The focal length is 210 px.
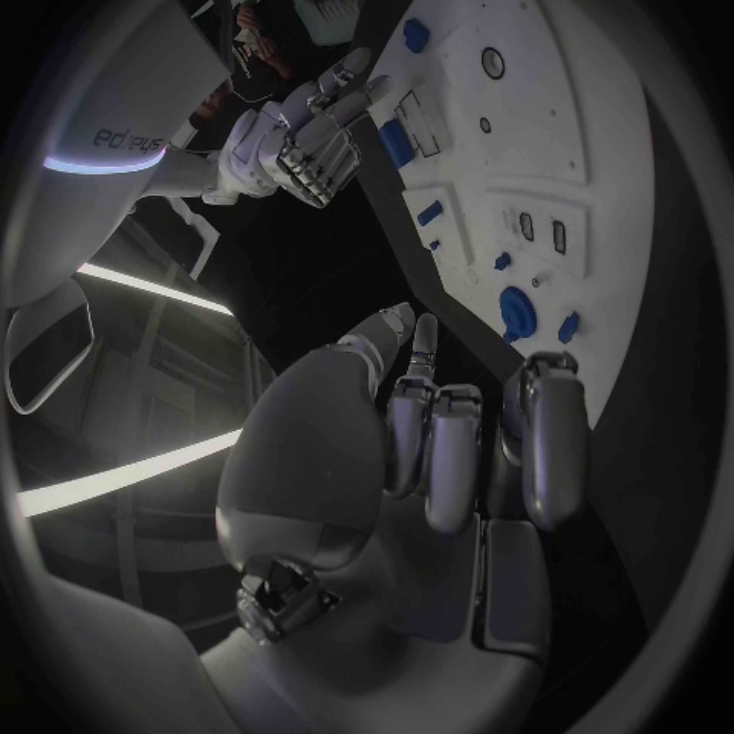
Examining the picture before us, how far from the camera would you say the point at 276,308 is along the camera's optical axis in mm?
1350

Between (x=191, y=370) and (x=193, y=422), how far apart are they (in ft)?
1.985

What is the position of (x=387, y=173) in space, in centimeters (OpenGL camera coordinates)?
(4.0, 34.5, -37.9)

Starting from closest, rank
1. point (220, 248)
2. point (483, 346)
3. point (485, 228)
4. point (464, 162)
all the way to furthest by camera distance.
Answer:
point (464, 162) → point (485, 228) → point (483, 346) → point (220, 248)

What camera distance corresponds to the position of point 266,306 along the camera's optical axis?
53.18 inches

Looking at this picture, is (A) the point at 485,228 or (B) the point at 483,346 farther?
(B) the point at 483,346

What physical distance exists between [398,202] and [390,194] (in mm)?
35

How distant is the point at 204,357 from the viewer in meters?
2.378

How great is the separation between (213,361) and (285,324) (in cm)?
198.1

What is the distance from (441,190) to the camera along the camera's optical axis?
0.236 m

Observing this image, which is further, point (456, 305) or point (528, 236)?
point (456, 305)

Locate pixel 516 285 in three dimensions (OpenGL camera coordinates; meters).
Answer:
(0.190, 0.086, -0.219)

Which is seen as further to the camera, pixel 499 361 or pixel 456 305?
pixel 456 305

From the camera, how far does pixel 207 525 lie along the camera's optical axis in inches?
56.21

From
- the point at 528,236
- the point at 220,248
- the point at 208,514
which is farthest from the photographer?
the point at 208,514

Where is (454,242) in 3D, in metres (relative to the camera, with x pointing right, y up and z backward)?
(0.133, 0.158, -0.285)

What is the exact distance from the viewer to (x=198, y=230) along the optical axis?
3.303 ft

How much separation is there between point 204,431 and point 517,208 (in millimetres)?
2872

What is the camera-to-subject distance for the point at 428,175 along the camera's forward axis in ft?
0.834

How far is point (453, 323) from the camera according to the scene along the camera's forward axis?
54.8 centimetres

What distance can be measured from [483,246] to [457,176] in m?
0.085

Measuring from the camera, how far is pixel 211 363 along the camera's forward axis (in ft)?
8.011

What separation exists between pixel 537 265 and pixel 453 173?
139 millimetres
